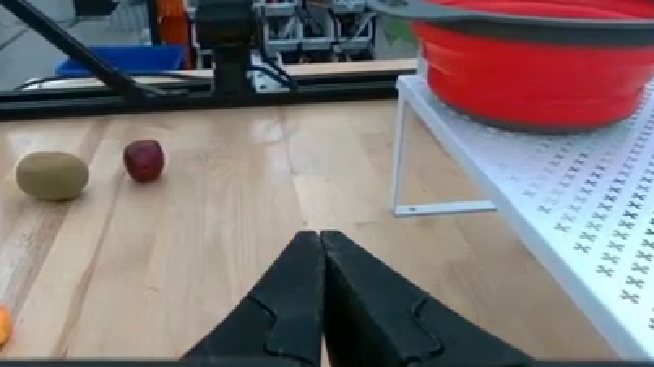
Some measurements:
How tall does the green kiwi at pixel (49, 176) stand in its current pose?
45 mm.
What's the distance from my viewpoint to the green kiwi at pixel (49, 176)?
530 mm.
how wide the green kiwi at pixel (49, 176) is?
70 mm.
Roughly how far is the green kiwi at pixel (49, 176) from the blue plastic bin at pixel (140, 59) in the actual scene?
2185 mm.
